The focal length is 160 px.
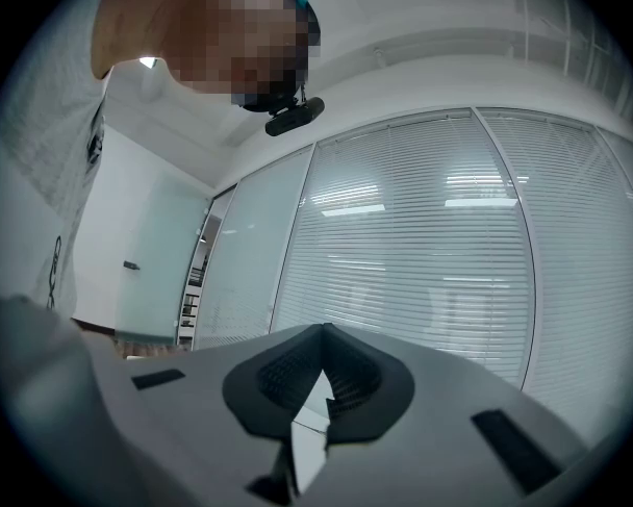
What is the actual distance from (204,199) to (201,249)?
2.503 ft

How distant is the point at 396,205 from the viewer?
0.610m

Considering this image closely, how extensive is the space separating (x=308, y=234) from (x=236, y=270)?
2.125 ft

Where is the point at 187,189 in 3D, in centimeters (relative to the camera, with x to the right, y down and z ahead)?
(-187.5, -90.7, 182.3)

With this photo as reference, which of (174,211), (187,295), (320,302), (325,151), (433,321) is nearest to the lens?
(433,321)

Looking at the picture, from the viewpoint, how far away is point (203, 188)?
2011 millimetres

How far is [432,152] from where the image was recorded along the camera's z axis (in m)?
0.571

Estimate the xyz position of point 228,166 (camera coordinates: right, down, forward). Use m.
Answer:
(-1.472, -1.443, 2.216)

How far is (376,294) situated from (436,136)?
0.856 metres

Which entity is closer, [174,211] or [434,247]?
[434,247]

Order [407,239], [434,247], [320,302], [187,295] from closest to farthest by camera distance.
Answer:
1. [434,247]
2. [407,239]
3. [320,302]
4. [187,295]

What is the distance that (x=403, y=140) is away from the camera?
68.0cm

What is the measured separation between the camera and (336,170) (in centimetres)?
86.5

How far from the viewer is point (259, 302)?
0.868 meters

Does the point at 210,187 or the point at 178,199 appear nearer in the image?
the point at 178,199

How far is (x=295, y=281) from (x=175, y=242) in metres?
2.077

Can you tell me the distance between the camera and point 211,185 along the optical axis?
7.093 ft

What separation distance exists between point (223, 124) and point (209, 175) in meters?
0.867

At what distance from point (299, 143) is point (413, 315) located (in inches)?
56.49

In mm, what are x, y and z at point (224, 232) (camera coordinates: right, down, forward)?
(-900, -198, 1406)

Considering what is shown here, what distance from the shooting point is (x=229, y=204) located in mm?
1547

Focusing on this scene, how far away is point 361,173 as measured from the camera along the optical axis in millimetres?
759

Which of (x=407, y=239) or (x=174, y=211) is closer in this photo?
(x=407, y=239)
